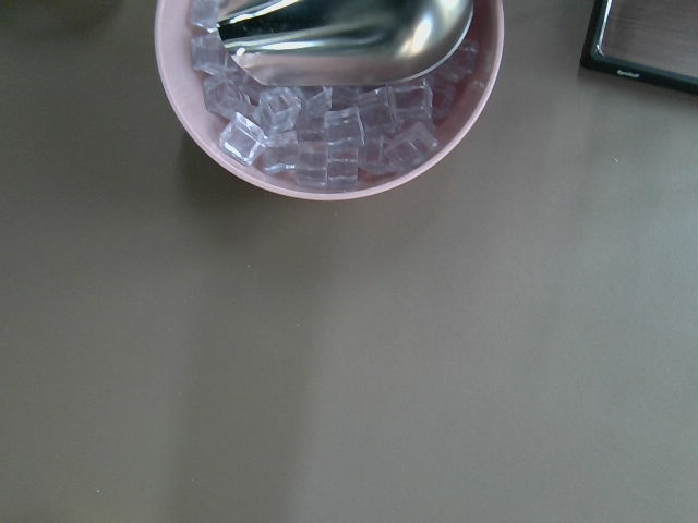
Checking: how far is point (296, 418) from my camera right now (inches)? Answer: around 14.7 in
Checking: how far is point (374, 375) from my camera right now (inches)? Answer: around 14.8 in
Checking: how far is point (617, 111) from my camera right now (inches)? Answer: around 15.0 in
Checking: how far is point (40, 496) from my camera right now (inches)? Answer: around 14.7 in
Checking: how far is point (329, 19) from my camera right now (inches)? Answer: around 12.2 in
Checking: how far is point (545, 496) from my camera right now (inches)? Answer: around 14.6 in
